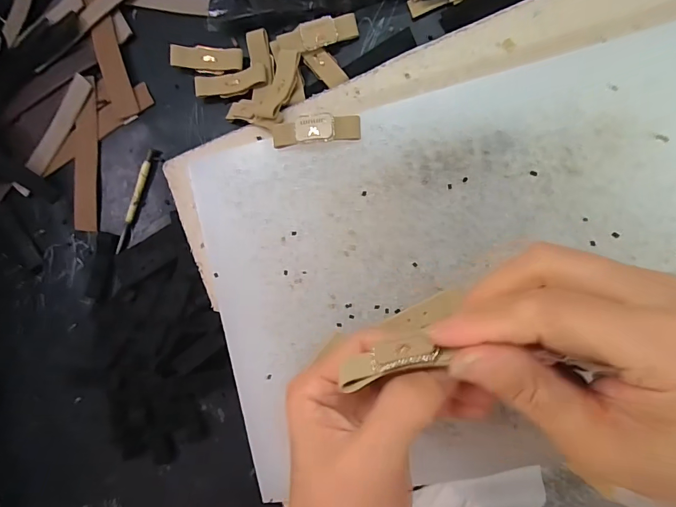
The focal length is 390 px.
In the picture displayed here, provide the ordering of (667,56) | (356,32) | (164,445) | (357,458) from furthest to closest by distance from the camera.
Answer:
1. (164,445)
2. (356,32)
3. (667,56)
4. (357,458)

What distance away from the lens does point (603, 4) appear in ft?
0.838

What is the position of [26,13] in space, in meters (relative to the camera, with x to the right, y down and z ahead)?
(-0.271, -0.208, 0.348)

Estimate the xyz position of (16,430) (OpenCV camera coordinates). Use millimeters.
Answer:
(-303, 167, 359)

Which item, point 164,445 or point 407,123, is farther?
point 164,445

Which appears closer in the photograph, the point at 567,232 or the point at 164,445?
the point at 567,232

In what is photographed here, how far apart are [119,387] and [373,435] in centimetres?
28.2

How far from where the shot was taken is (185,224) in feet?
1.001

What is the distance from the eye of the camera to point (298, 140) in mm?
260

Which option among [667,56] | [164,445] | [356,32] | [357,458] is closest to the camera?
[357,458]

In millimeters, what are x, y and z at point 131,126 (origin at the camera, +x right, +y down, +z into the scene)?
(-177, -108, 337)

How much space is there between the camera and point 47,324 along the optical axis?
13.72 inches

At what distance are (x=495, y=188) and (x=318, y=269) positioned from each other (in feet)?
0.417

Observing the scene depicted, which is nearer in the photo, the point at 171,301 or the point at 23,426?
the point at 171,301

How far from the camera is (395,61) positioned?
0.916ft

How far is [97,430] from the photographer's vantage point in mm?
345

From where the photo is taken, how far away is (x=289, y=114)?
289 mm

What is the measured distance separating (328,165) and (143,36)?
8.27 inches

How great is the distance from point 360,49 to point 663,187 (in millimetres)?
227

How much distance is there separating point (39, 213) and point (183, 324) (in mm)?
176

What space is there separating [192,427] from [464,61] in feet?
1.192

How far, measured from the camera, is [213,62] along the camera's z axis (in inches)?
12.55

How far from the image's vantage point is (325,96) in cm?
28.6
